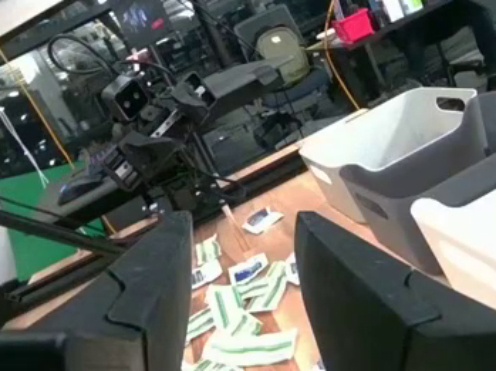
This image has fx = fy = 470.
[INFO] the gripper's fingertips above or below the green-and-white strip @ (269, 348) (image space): above
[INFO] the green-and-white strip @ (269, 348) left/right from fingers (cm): right 4.2
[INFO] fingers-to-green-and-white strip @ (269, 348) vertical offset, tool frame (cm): down 24.2
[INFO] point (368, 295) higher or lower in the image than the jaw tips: lower
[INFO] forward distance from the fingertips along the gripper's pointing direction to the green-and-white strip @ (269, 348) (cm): 21.6
